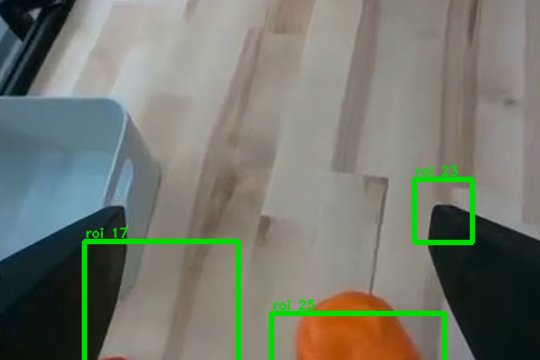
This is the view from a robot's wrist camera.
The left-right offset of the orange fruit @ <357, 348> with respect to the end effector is 5.3 cm to the right.
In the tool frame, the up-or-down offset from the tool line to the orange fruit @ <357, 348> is 13.5 cm down.
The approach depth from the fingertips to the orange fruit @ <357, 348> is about 10.8 cm.
